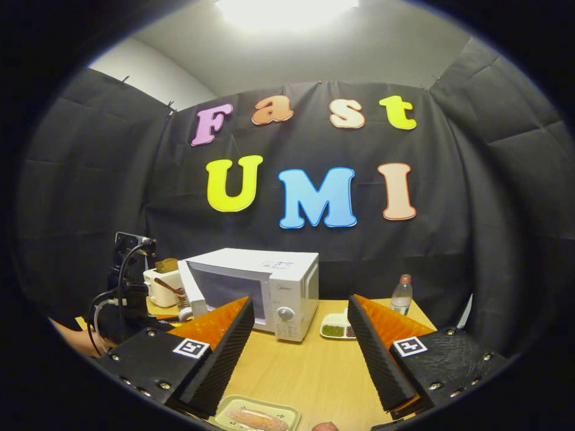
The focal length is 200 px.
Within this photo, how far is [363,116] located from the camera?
2.707 feet

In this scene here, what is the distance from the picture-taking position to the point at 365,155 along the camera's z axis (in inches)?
32.16

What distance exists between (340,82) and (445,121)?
67.1cm

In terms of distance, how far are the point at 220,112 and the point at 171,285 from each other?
1146 mm

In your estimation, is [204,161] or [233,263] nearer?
[233,263]

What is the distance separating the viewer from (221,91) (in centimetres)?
206.0

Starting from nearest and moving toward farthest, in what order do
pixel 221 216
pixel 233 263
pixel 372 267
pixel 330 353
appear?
pixel 330 353
pixel 233 263
pixel 372 267
pixel 221 216

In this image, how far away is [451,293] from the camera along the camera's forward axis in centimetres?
59.6

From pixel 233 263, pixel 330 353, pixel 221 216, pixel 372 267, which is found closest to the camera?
pixel 330 353

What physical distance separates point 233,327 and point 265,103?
122.0 cm

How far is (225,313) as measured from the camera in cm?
11.4

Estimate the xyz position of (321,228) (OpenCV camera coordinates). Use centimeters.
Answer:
(15.4, 6.7, 86.0)

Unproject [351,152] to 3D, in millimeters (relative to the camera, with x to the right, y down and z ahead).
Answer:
(304, -343, 836)

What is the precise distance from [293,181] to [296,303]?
64.1 centimetres

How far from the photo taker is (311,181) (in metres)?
0.880

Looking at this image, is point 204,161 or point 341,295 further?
point 204,161

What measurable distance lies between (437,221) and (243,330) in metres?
0.900

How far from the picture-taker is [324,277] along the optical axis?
0.841 metres

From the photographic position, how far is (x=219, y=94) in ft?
6.956

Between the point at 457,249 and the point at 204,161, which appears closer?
the point at 457,249

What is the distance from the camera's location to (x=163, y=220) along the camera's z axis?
3.180 ft

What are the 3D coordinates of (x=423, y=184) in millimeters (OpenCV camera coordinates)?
(620, -167, 711)

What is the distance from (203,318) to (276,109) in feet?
3.769
